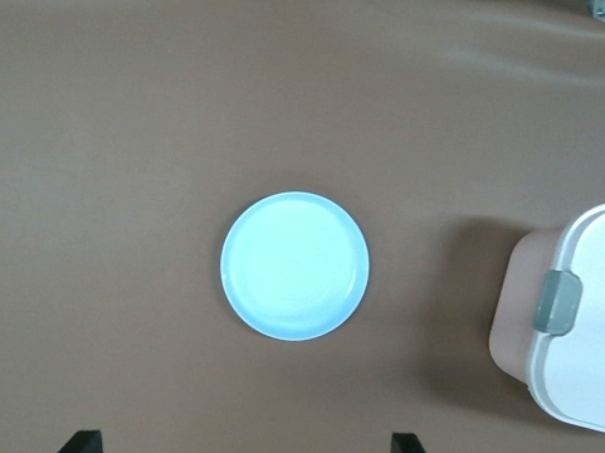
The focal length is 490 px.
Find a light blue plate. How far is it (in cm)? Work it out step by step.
Pixel: (293, 263)
Endpoints: (295, 193), (295, 340)
Apparent span = 340 − 193 = 147 px
Physical span ≈ 18.6 cm
Depth = focal length × physical span ÷ apparent span = 490 × 18.6 ÷ 147 = 62.0 cm
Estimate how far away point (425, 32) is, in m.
0.63
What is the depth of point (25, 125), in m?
0.59
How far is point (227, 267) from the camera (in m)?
0.61
